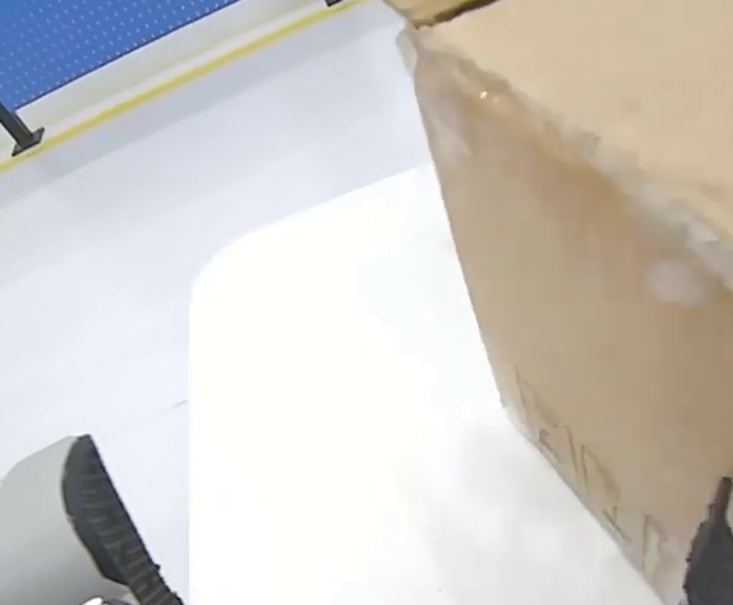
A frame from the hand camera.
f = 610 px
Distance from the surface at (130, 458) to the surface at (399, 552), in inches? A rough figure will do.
50 in
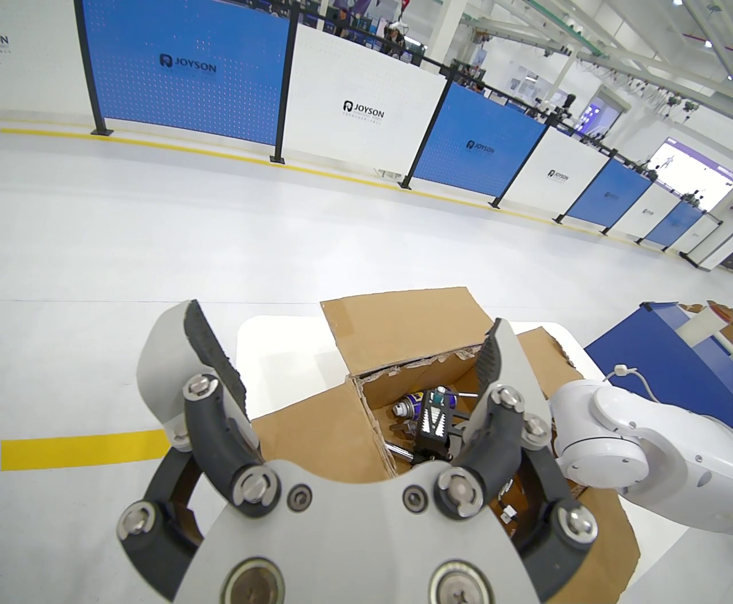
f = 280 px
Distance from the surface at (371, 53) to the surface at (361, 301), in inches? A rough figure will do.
111 in
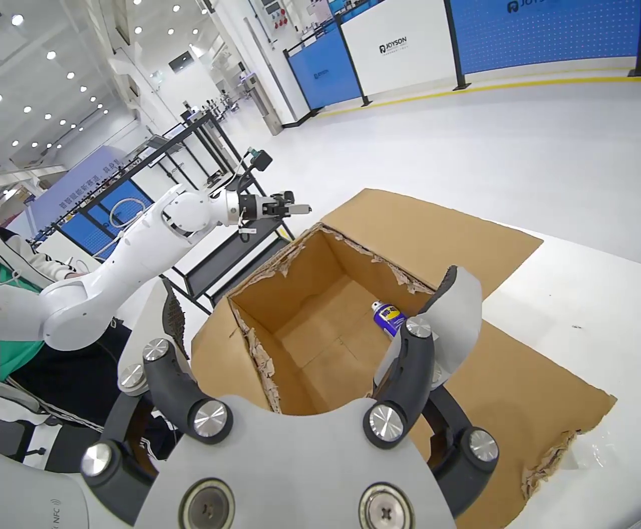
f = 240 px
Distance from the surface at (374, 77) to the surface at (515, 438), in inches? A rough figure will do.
161 in
